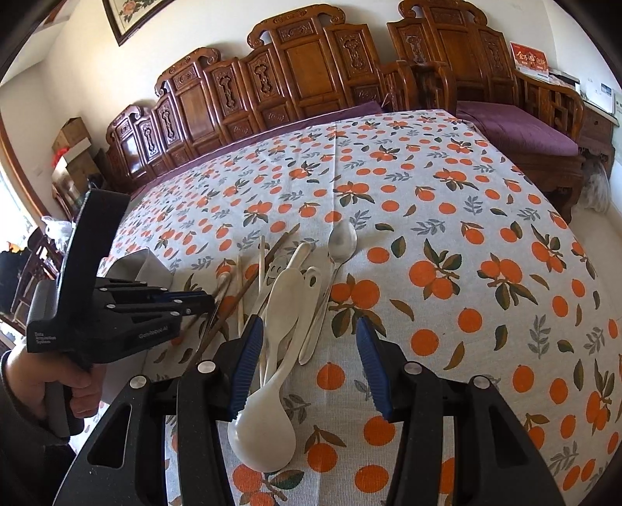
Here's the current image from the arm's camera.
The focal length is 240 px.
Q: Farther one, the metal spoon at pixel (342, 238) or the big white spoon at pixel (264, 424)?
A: the metal spoon
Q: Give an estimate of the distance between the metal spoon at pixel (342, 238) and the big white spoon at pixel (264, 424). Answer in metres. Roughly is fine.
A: 0.18 m
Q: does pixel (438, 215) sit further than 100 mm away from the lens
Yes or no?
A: yes
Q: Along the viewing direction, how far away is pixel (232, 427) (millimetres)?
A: 129 mm
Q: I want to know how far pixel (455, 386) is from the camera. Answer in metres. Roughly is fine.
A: 0.06 m
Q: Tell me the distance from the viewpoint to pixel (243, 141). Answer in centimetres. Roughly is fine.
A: 111 cm
